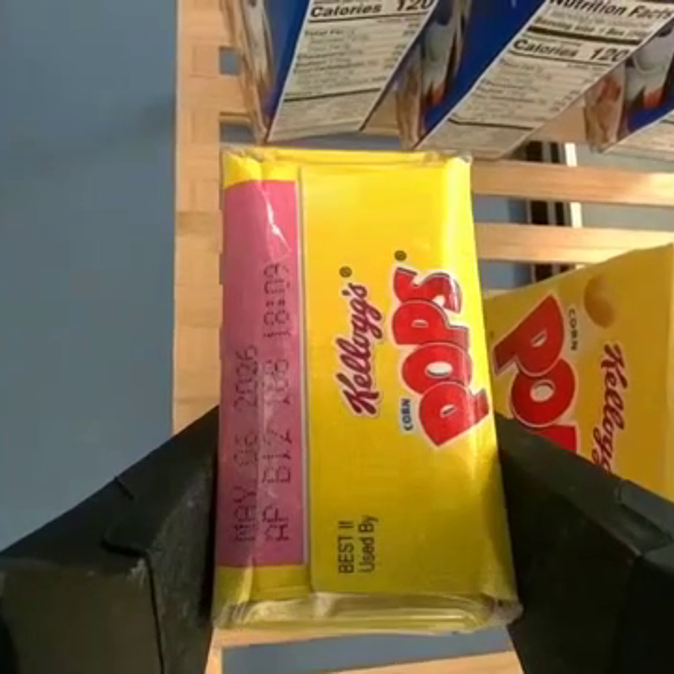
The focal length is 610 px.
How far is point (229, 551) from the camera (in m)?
0.079
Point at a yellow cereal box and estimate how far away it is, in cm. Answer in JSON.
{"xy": [366, 530], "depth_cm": 7.9}
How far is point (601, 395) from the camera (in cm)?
13.2
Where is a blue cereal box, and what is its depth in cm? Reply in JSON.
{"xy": [510, 57], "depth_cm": 17.1}
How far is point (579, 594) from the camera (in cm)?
6.9
